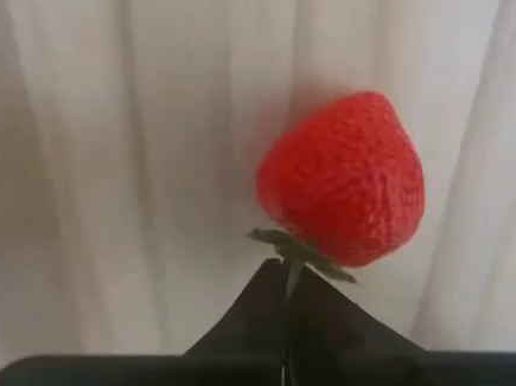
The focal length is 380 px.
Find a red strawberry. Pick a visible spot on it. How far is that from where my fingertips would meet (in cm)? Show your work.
Where the fingertips would meet: at (285, 270), depth ≈ 10.9 cm
Red strawberry: at (339, 174), depth ≈ 8.7 cm
Ahead = object depth - fingertip depth = 8.7 - 10.9 = -2.2 cm
Right of the fingertips ≈ 1.0 cm
Down from the fingertips ≈ -2.6 cm
Straight-line distance = sqrt(ahead^2 + right^2 + down^2) = sqrt((-2.2)^2 + 1.0^2 + (-2.6)^2) = 3.5 cm
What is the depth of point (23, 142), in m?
0.09
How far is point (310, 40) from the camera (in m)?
0.10
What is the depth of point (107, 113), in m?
0.09
